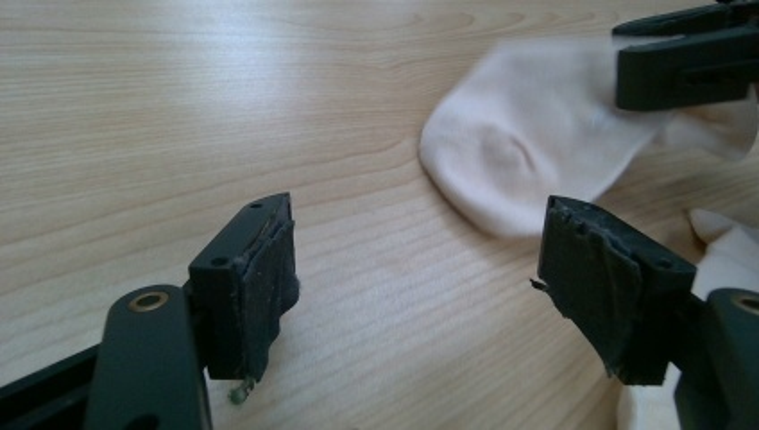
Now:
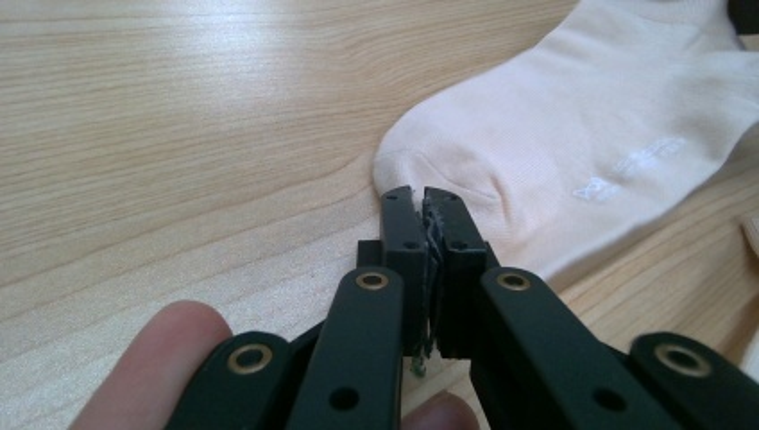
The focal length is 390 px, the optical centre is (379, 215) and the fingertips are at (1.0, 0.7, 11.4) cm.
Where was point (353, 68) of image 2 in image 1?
[396, 81]
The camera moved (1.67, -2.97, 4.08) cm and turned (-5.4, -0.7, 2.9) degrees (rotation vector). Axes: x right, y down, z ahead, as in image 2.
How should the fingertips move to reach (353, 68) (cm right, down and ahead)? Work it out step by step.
Same point in image 1: (396, 81)
Lens distortion: small
With the camera's turn undone = (396, 81) rotated by (5.4, 0.7, -2.9) degrees = (393, 37)
Parallax in x = 393 − 353 = 40 px
Pixels from centre = 393 − 379 = 14 px
Depth = (focal length × move right − pixels from centre × move ahead) ÷ parallax = (390 × 1.67 − 14 × 4.08) ÷ 40 = (651.3 − 57.12) ÷ 40 = 594.18 ÷ 40 = 14.9 cm
Right of the camera = (x − centre x) × depth ÷ focal length = (353 − 379) × 14.9 ÷ 390 = -1.0 cm
Down from the camera = (y − centre y) × depth ÷ focal length = (68 − 215) × 14.9 ÷ 390 = -5.6 cm
Offset = (right, down, depth) − fingertips = (-1.0, -5.6, 14.9) − (1.0, 0.7, 11.4) = (-2.0, -6.3, 3.5) cm
Between the fingers? no
